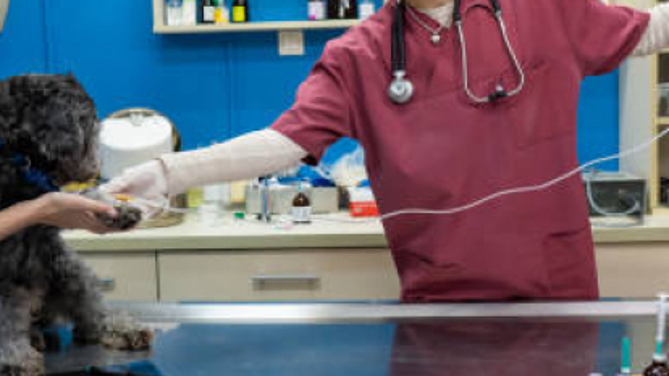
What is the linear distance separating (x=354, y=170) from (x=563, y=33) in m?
1.57

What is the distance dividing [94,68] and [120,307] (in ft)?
6.40

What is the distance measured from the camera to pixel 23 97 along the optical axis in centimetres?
123

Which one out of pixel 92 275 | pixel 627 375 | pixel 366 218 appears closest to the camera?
pixel 627 375

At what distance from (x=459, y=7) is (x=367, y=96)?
0.24m

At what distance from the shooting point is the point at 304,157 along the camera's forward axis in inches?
63.7

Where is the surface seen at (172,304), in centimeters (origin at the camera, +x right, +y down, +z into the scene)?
(-32, 23, 163)

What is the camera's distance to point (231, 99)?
3.34 meters

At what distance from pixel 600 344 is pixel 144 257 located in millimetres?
1593

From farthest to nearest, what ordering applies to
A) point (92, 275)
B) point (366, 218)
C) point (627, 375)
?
point (366, 218) > point (92, 275) > point (627, 375)

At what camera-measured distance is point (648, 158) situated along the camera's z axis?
2.99m

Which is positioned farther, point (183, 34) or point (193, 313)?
point (183, 34)

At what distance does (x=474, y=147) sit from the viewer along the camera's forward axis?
5.35 ft

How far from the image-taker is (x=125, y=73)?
3.32 meters

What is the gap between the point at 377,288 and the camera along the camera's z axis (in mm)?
2698

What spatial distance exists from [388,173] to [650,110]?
1681mm

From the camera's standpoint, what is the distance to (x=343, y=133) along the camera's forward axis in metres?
1.64

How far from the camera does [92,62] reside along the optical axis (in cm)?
331

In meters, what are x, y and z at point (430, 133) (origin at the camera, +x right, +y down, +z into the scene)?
(0.18, -0.10, 1.63)

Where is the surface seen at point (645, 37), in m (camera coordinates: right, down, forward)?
(0.61, -0.30, 1.74)

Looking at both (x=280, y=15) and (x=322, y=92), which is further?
(x=280, y=15)

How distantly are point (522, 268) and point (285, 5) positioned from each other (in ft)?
6.31

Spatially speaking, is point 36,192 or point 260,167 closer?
point 36,192
